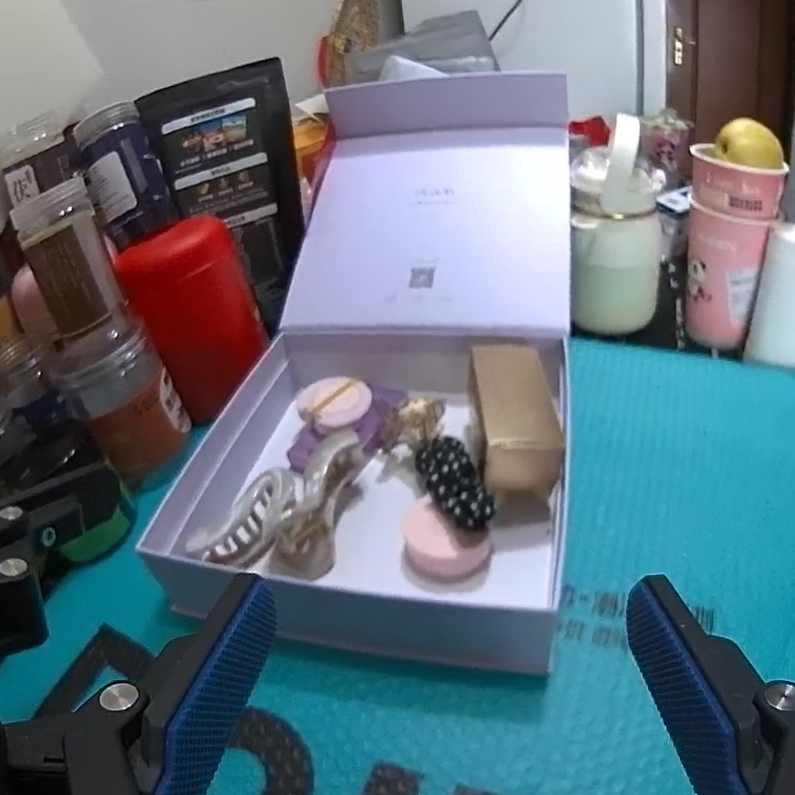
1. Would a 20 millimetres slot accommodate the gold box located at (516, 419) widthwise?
Nope.
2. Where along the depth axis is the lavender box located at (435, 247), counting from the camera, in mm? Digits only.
425
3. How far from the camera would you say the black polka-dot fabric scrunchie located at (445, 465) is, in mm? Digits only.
322
